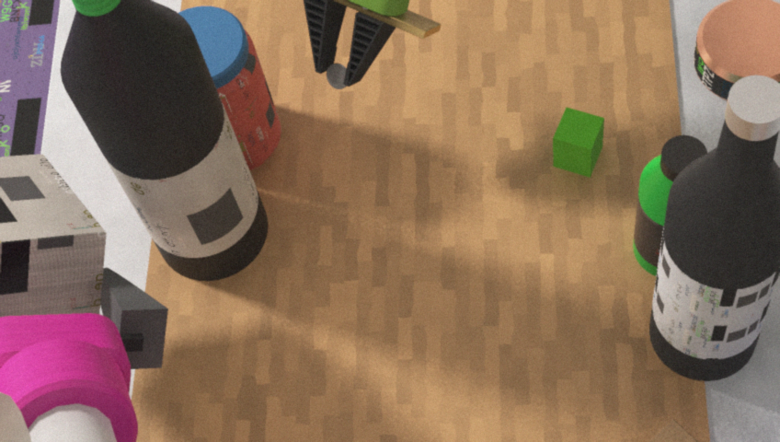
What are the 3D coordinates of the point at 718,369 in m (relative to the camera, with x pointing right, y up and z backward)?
(0.228, -0.103, -0.912)

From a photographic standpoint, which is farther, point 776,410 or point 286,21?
point 286,21

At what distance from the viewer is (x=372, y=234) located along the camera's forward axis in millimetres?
1016

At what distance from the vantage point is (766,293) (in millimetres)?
823

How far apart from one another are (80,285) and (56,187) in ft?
0.26

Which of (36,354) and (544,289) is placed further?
(544,289)

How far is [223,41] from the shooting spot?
0.96 metres

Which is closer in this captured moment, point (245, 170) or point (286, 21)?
point (245, 170)

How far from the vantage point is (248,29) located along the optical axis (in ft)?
3.69

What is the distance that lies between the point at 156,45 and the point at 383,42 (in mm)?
202

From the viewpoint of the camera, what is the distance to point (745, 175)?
0.72 metres

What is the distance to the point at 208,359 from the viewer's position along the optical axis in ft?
3.22

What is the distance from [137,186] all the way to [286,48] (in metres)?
0.26

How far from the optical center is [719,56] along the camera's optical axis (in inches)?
40.14

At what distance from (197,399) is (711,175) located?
0.42 m

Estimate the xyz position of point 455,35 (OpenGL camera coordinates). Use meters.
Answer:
(0.055, 0.154, -1.097)

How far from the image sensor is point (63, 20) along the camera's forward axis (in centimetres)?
115.6
